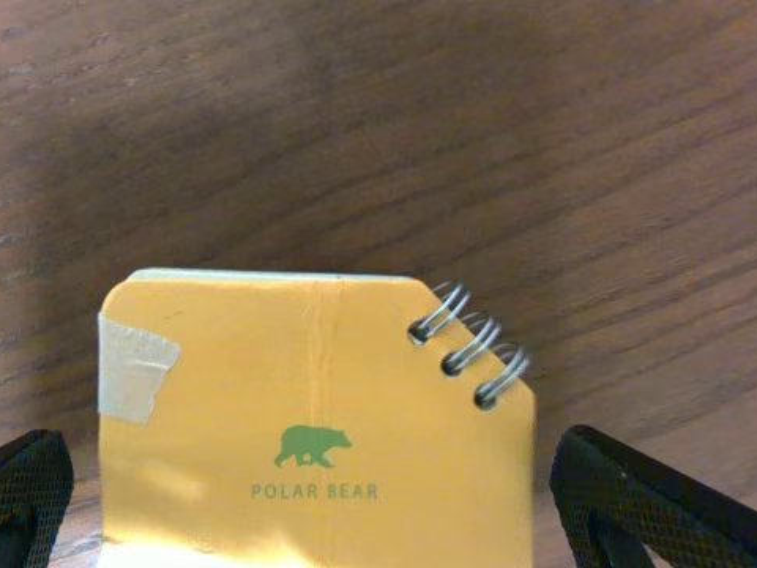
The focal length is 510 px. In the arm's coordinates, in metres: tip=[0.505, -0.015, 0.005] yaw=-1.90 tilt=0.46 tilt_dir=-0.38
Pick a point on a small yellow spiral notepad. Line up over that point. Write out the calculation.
Small yellow spiral notepad: pixel (303, 450)
Spot straight below the gripper: (306, 469)
Error right in the image ≈ 0.000 m
Error up in the image ≈ 0.004 m
Image right, in the arm's axes = (cos(yaw), sin(yaw)) = (cos(-1.90), sin(-1.90)) = (-0.323, -0.946)
Image up, in the arm's axes = (-sin(yaw), cos(yaw)) = (0.946, -0.323)
Move = error right × image right + error up × image up = 0.000 × (-0.323, -0.946) + 0.004 × (0.946, -0.323) = (0.004, -0.001) m
New position = tip + move = (0.505, -0.015) + (0.004, -0.001) = (0.509, -0.016) m
Distance to move = √(0.004² + (-0.001)²) = 0.004 m
Lined up to begin with (within 0.02 m)? 0.004 < 0.02, so yes
